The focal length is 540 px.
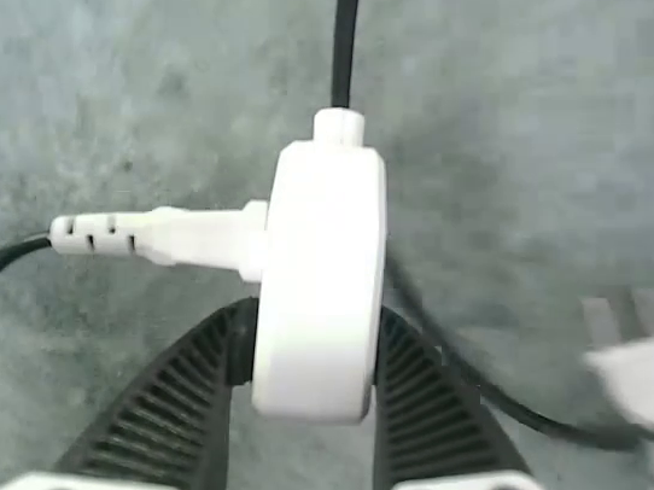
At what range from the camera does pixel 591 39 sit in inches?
5.62

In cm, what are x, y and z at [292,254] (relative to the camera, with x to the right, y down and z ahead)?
(-0.7, 0.2, 10.7)

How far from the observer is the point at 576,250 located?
0.482ft

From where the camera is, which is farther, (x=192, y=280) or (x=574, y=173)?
(x=192, y=280)

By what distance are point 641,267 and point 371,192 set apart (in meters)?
0.09

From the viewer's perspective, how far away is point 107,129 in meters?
0.17

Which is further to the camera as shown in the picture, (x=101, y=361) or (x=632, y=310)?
(x=101, y=361)

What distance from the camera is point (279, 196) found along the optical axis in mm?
109

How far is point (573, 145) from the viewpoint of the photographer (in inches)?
5.73

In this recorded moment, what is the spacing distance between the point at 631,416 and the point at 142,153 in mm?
153

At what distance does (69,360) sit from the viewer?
17.5 centimetres

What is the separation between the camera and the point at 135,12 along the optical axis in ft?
0.54

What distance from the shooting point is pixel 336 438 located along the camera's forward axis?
161mm

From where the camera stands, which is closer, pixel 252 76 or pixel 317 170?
pixel 317 170

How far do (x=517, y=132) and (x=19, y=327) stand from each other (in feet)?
0.54

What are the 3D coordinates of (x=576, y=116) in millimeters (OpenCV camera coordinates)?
(67, -35, 145)

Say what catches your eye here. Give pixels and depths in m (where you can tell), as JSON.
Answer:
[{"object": "loose plug", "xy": [652, 377], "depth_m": 0.132}, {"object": "black cord", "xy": [349, 13]}, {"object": "grey worktop", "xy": [86, 62], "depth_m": 0.168}, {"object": "white two-prong plug", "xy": [194, 234], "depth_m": 0.115}, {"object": "round white outlet socket", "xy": [320, 280], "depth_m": 0.106}]

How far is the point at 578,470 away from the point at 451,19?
12.8cm
